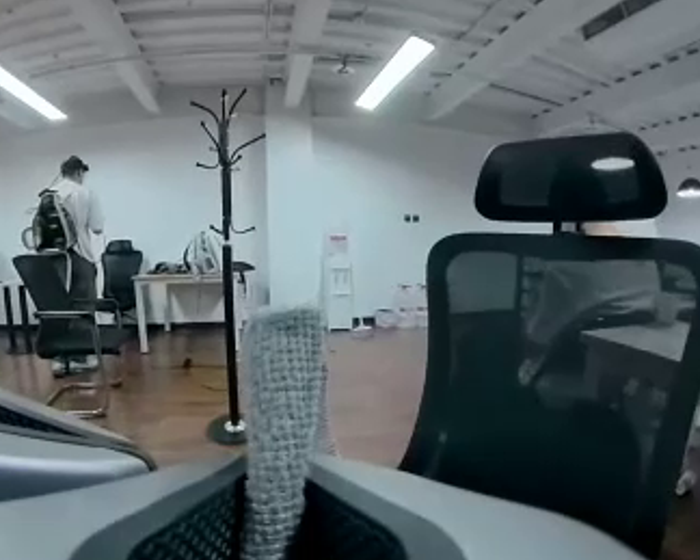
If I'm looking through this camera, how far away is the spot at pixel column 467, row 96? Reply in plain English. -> 3.47 m or so.
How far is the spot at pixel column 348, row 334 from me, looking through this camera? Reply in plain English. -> 3.72 m.
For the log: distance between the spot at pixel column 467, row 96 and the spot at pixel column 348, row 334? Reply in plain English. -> Approximately 3.03 m.
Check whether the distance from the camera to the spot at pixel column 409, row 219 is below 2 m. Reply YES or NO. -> NO
